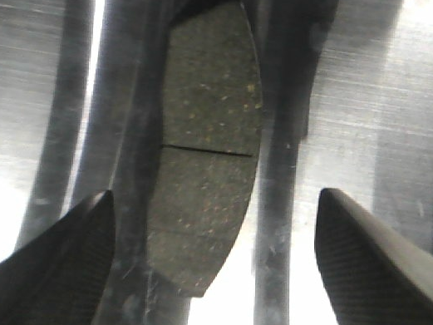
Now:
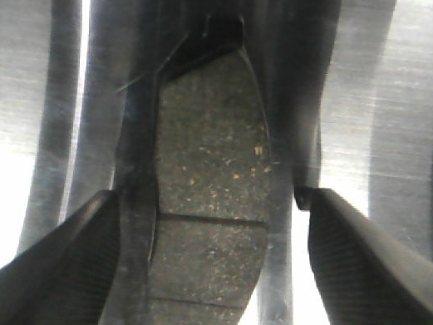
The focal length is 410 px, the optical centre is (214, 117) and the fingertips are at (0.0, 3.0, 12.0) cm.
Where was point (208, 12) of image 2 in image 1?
out of view
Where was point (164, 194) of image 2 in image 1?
[167, 126]
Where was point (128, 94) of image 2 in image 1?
[141, 42]
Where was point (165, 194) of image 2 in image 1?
[168, 127]
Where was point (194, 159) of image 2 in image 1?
[195, 94]
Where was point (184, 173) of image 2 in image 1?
[186, 107]
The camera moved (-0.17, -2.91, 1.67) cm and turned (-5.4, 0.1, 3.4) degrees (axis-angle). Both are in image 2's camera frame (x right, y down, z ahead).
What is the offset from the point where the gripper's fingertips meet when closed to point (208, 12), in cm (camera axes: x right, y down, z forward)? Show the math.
Same point in image 1: out of view, so can't triangulate
Depth by eye ≈ 10.8 cm
Right of the camera = (x - centre x) × depth / focal length = (208 - 214) × 10.8 / 410 = -0.2 cm
Down from the camera = (y - centre y) × depth / focal length = (12 - 117) × 10.8 / 410 = -2.8 cm
From the fingertips = (right, down, depth) - fingertips = (-0.2, -2.8, 10.8) - (0.0, 3.0, 12.0) = (-0.2, -5.8, -1.2) cm
Would the fingertips close on that exact spot? no
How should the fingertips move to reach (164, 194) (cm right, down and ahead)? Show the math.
Same point in image 1: (167, 126)
Lens distortion: small
Without the rotation = (167, 126) rotated by (5.4, -0.1, -3.4) degrees = (166, 90)
Parallax in y = 90 - 194 = -104 px
Pixels from centre = 90 - 117 = -27 px
Depth = (focal length × move down - pixels from centre × move ahead) / parallax = (410 × (-2.91) - (-27) × 1.67) / (-104) = (-1193.1 - (-45.09)) / (-104) = -1148.01 / (-104) = 11.0 cm
Right of the camera = (x - centre x) × depth / focal length = (164 - 214) × 11.0 / 410 = -1.3 cm
Down from the camera = (y - centre y) × depth / focal length = (194 - 117) × 11.0 / 410 = 2.1 cm
From the fingertips = (right, down, depth) - fingertips = (-1.3, 2.1, 11.0) - (0.0, 3.0, 12.0) = (-1.3, -0.9, -1.0) cm
Would the fingertips close on that exact spot? maybe
